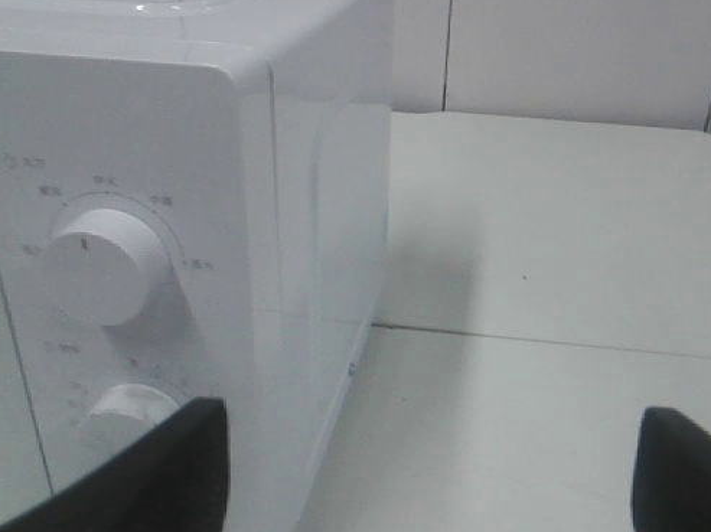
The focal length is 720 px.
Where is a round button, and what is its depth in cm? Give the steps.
Location: (107, 264)
Opposite edges: (67, 312), (140, 221)
Apparent size = √((140 − 67)² + (312 − 221)²) = 117 px
Actual size ≈ 4.0 cm
Depth = focal length × actual size / apparent size = 720 × 4.0 / 117 = 24.6 cm
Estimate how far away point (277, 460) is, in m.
0.314
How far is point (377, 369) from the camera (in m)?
0.495
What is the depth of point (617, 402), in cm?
48.1
